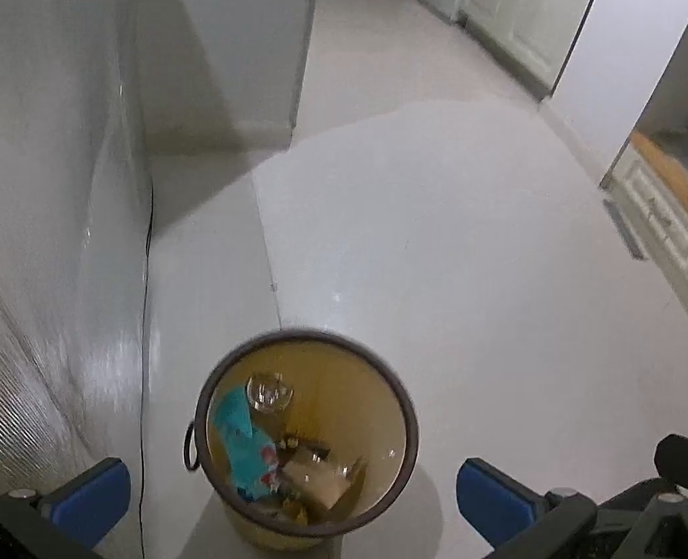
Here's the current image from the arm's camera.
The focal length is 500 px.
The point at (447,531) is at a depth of 71.9 cm.
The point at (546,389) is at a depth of 94.6 cm.
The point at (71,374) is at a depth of 37.0 cm.
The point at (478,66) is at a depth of 201.9 cm.
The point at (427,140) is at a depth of 146.3 cm.
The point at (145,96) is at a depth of 104.8 cm.
